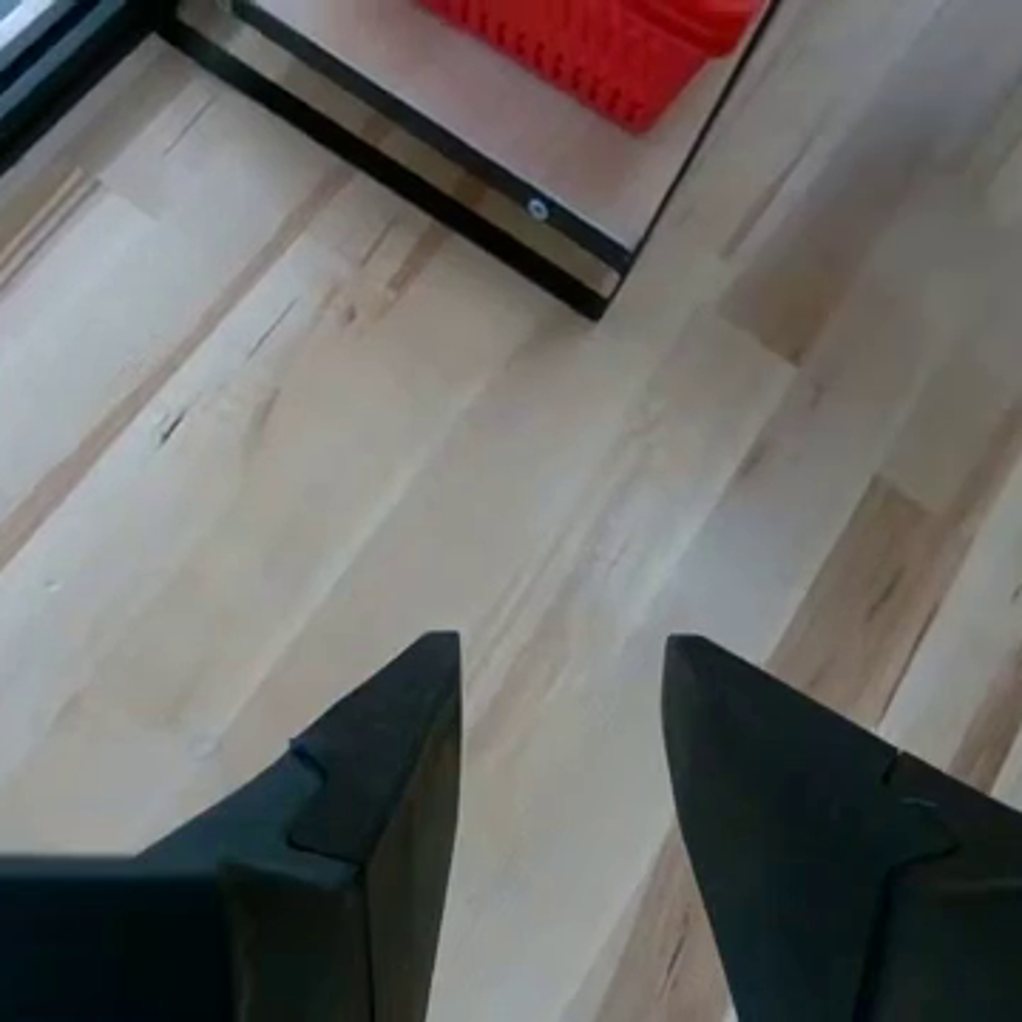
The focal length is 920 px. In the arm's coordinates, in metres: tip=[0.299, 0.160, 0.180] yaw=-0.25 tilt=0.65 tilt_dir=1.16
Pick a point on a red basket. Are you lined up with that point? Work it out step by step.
Red basket: pixel (617, 52)
Going straight down, the gripper lands at: (459, 757)
Offset right in the picture ≈ 0.041 m
Offset up in the picture ≈ 0.202 m
Picture right, in the arm's axes = (cos(yaw), sin(yaw)) = (cos(-0.25), sin(-0.25)) = (0.969, -0.247)
Picture up, in the arm's axes = (-sin(yaw), cos(yaw)) = (0.247, 0.969)
Move = offset right · picture right + offset up · picture up = 0.041 · (0.969, -0.247) + 0.202 · (0.247, 0.969) = (0.090, 0.186) m
Goal = tip + move = (0.299, 0.160) + (0.090, 0.186) = (0.389, 0.346) m
Length of the move = √(0.090² + 0.186²) = 0.207 m
Lined up (within 0.02 m)? 0.207 ≥ 0.02, so no
